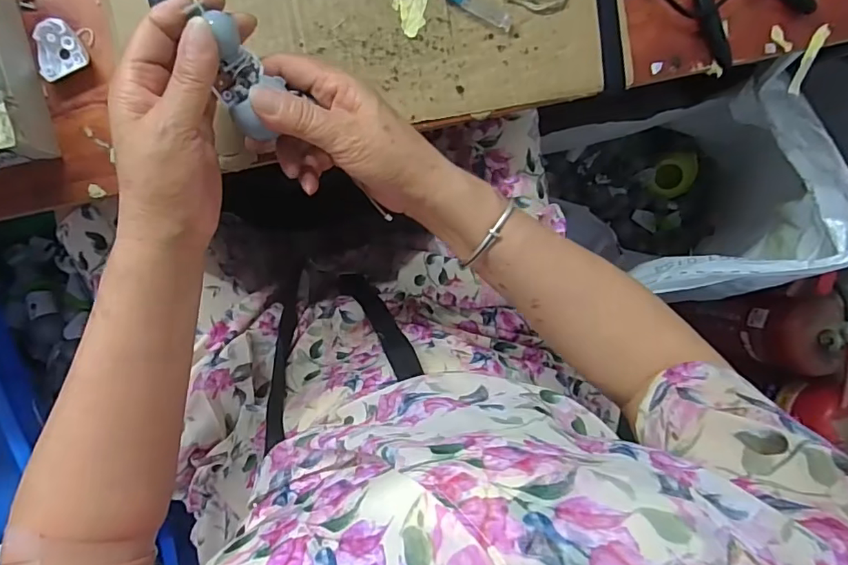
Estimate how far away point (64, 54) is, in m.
0.337
